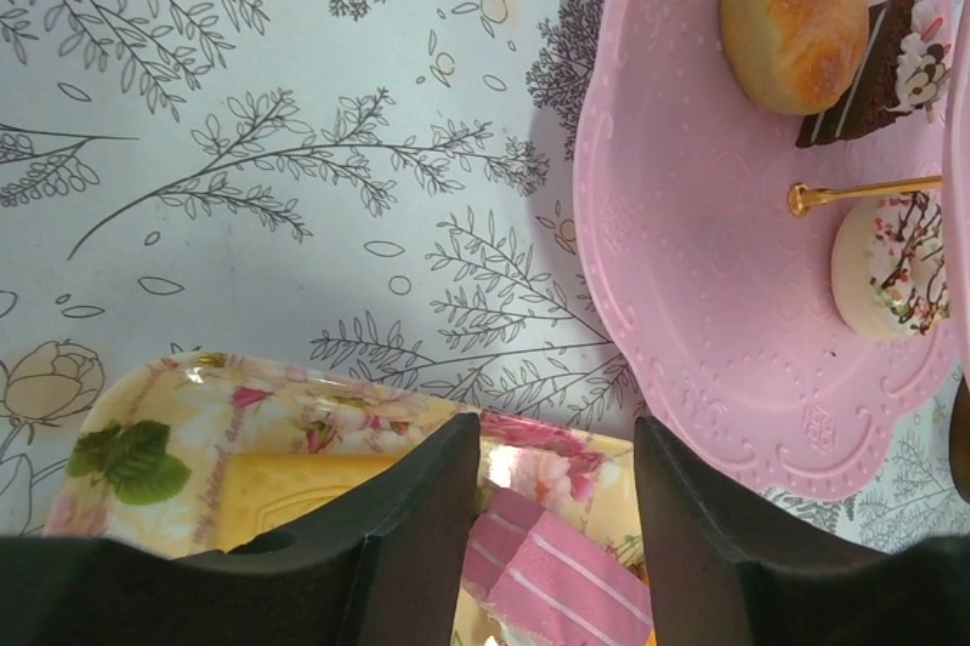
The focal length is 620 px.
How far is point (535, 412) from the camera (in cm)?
20.8
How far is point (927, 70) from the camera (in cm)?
25.0
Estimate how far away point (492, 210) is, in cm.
19.3
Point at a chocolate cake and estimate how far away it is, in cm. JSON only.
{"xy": [903, 46], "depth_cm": 24.9}
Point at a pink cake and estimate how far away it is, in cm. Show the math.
Position in the image: (544, 579)
Opposite edges: (527, 633), (589, 540)
Size in pixels = √((589 − 527)² + (633 − 540)²) = 112 px
True size ≈ 3.2 cm
Distance = focal length × true size ÷ size in pixels = 620 × 3.2 ÷ 112 = 17.7 cm
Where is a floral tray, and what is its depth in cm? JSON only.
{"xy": [232, 403], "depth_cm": 15.4}
